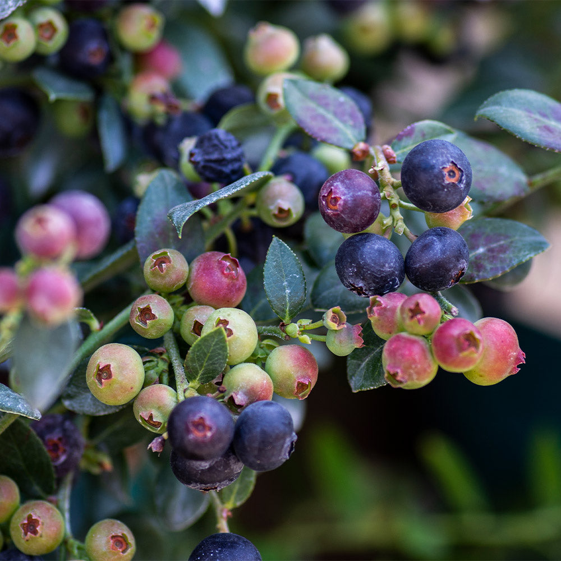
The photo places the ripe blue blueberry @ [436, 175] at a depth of 17.6 centimetres.
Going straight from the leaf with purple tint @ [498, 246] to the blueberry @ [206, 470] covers 8.1 centimetres.
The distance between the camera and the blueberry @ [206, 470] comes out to 17.2 centimetres.
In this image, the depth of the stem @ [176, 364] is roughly 18.1 centimetres.
